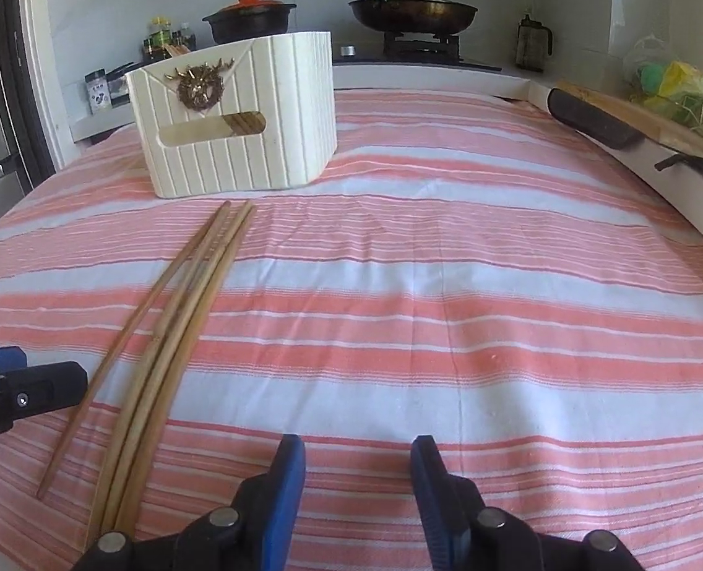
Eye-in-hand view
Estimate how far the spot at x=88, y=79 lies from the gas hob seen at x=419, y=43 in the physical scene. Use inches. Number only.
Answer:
32.0
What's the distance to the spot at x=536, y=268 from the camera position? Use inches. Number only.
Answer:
7.9
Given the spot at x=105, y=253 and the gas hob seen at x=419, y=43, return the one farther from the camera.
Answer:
gas hob seen at x=419, y=43
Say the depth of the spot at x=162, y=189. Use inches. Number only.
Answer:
12.0
